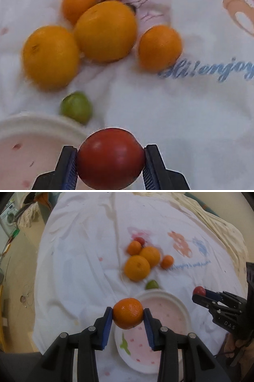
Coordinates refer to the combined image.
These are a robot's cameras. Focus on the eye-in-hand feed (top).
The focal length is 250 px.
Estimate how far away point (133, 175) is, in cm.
10.8
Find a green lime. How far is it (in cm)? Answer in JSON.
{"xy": [76, 106], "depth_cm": 22.1}
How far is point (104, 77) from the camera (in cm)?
24.7
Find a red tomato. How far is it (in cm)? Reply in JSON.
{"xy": [111, 159], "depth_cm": 10.6}
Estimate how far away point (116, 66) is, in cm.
24.9
